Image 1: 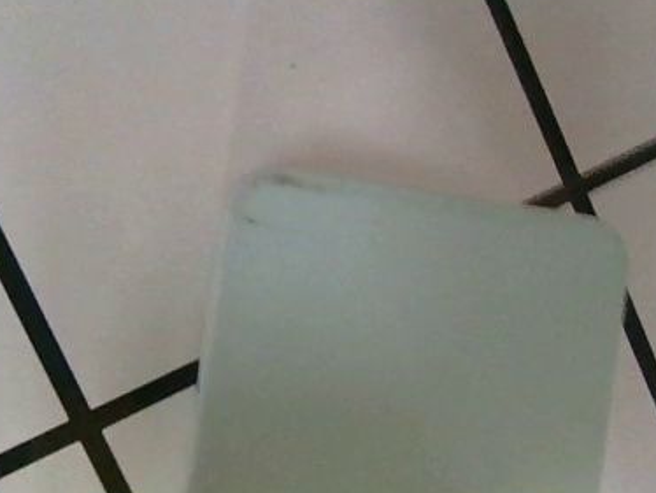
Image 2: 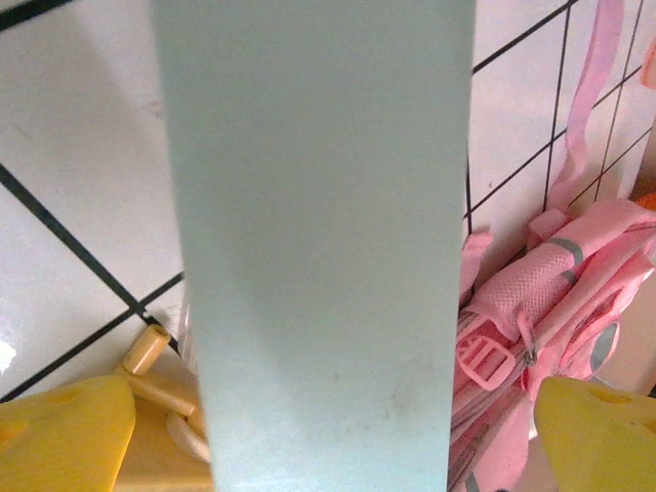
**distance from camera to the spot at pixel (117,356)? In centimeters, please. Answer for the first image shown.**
11.8 centimeters

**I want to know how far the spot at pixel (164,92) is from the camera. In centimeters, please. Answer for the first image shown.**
12.1 centimeters

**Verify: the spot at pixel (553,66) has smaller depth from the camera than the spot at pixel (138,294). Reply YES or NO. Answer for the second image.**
NO

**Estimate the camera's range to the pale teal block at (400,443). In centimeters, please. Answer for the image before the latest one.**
10.8 centimeters

